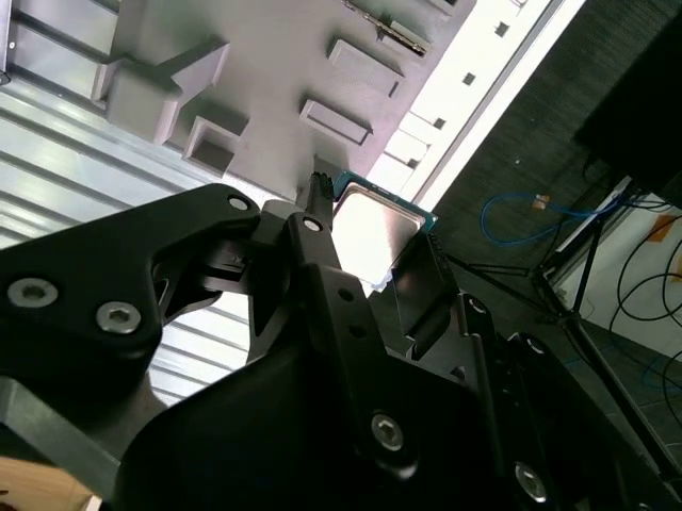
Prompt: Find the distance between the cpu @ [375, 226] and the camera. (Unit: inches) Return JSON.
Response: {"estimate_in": 5.7}

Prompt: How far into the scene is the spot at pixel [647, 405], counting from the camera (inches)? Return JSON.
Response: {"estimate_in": 72.7}

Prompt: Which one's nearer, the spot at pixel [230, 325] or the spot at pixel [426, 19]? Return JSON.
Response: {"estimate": "spot at pixel [426, 19]"}

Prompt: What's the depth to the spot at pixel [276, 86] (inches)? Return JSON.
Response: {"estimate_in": 12.7}

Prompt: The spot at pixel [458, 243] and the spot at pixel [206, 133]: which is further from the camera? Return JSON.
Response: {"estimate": "spot at pixel [458, 243]"}

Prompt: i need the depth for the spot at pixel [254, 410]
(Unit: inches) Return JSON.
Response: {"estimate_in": 2.5}

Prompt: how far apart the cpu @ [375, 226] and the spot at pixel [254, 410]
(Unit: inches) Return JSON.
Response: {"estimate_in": 3.6}

